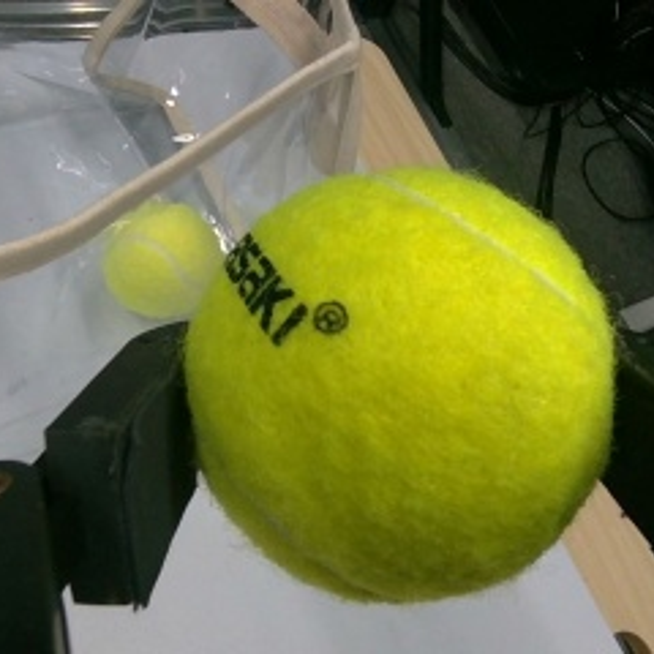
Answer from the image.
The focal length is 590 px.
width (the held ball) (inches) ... 2.2
